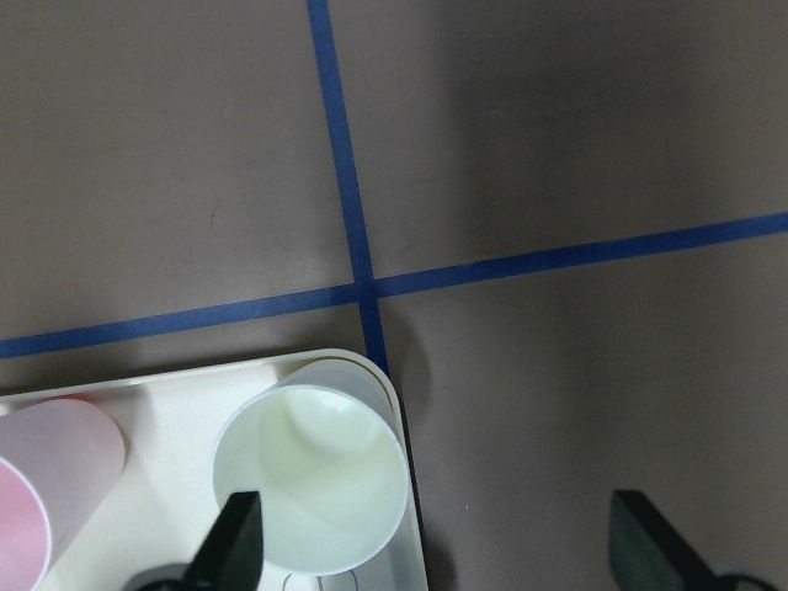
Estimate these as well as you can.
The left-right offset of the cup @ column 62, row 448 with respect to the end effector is 15.8 cm to the left.
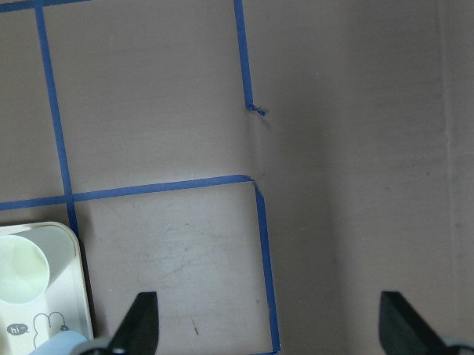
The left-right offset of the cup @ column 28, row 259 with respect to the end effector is 29.1 cm to the left.
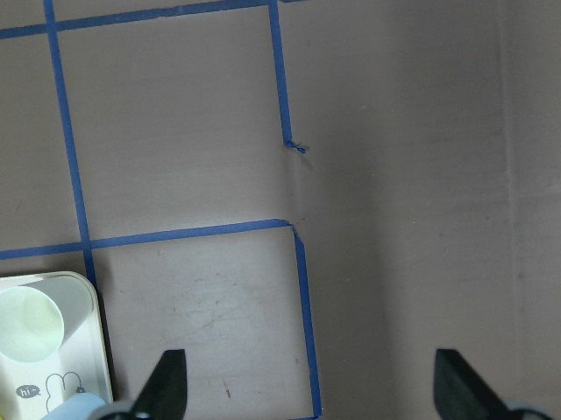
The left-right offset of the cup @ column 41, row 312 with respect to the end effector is 29.1 cm to the left.
